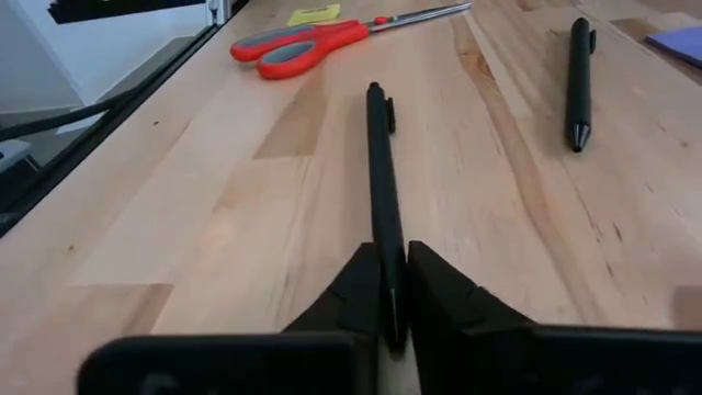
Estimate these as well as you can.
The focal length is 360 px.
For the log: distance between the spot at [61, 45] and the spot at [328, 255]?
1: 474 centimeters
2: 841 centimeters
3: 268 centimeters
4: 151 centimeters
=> 3
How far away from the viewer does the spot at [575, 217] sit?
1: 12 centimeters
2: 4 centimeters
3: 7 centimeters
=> 1
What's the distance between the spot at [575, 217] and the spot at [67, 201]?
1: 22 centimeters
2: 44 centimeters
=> 1
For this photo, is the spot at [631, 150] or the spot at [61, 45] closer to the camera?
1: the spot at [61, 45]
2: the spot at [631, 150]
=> 2
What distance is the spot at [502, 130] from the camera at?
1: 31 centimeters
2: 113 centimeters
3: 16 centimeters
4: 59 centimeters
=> 3
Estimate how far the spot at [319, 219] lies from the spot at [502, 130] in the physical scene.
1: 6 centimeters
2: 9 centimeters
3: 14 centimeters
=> 2
